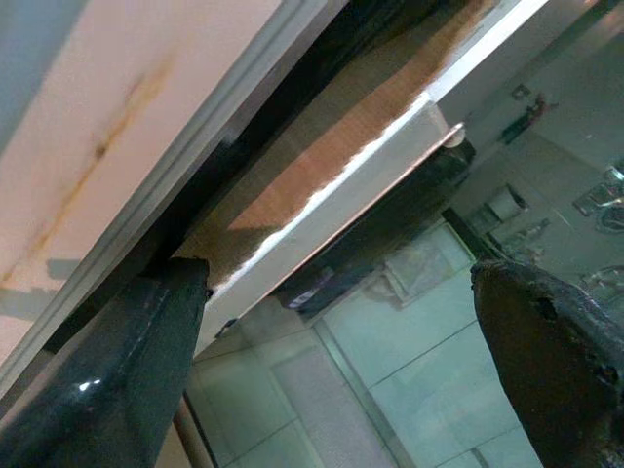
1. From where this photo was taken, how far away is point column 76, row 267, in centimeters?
Roughly 8.3 cm.
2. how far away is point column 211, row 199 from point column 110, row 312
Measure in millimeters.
Somewhere around 32 mm.
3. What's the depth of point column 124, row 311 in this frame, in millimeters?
It's 66 mm away.
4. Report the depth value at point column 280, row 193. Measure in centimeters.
About 10.8 cm from the camera.
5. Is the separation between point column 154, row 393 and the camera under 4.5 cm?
no
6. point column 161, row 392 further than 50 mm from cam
yes
